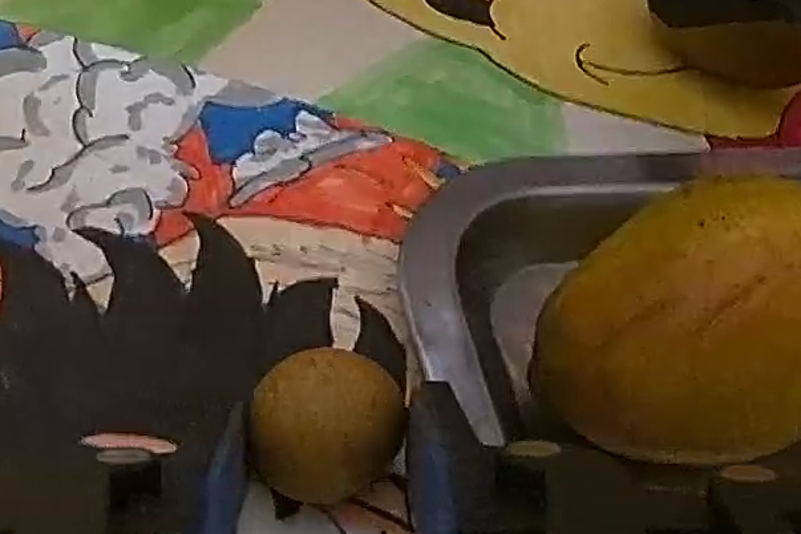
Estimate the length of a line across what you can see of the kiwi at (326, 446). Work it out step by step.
True size ≈ 2.5 cm
Edge pixels: (326, 348), (326, 504)
Size in pixels = 504 - 348 = 156 px
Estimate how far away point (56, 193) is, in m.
0.206
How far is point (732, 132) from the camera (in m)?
0.273
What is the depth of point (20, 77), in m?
0.228
